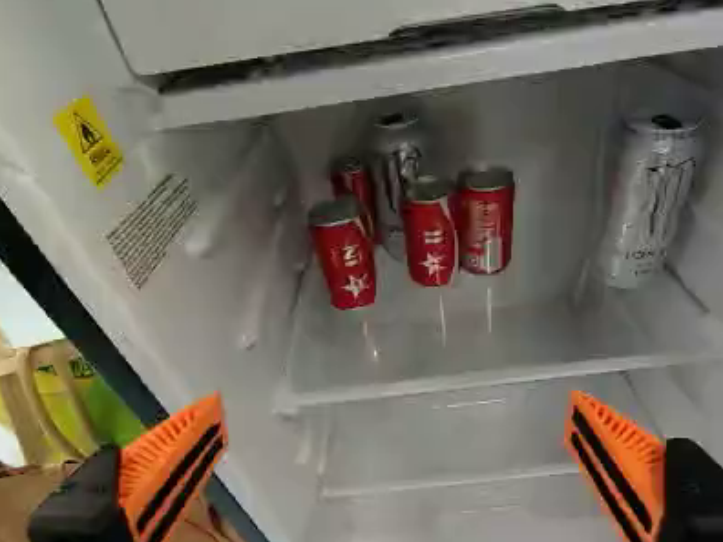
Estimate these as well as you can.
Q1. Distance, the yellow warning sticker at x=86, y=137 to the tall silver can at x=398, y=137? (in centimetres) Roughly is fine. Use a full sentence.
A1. The direct distance between the yellow warning sticker at x=86, y=137 and the tall silver can at x=398, y=137 works out to 29 centimetres.

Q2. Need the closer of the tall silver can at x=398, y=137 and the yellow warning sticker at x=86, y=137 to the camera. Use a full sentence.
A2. When the tall silver can at x=398, y=137 and the yellow warning sticker at x=86, y=137 are compared by distance to the camera, the closer is the yellow warning sticker.

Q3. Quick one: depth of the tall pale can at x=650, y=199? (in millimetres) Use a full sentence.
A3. In camera coordinates, the tall pale can at x=650, y=199 has a depth of 366 millimetres.

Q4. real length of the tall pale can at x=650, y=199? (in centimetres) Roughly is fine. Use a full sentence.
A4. Along its longest axis, the tall pale can at x=650, y=199 measures 15 centimetres.

